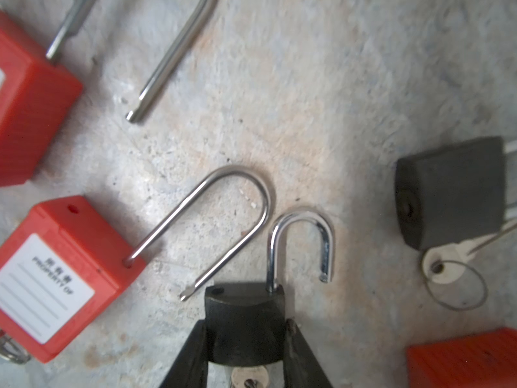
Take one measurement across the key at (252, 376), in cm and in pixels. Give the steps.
Real span ≈ 1.7 cm
Edge pixels: (230, 376), (269, 376)
Span in pixels = 269 − 230 = 39 px
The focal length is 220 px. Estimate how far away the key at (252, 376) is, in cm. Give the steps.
Depth = focal length × real span ÷ span in pixels = 220 × 1.7 ÷ 39 = 9.6 cm
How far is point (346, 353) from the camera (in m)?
0.101
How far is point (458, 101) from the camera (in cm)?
7.7
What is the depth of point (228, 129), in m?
0.082
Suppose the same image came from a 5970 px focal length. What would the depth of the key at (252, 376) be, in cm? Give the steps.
Depth = focal length × real span ÷ span in pixels = 5970 × 1.7 ÷ 39 = 260.2 cm
